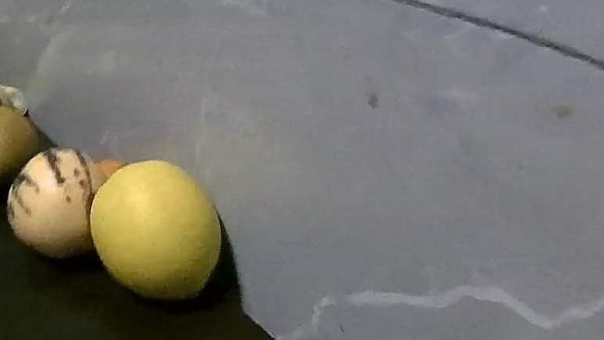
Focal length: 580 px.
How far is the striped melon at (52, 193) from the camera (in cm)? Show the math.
Real size ~ 4.7 cm
Edges: (46, 254), (57, 149)
Size in the image = sqrt((57 - 46)**2 + (254 - 149)**2) = 106 px
Depth = focal length * real size / size in the image = 580 * 4.7 / 106 = 25.7 cm
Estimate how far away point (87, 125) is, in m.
0.348
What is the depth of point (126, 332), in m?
0.242
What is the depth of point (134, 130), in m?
0.298
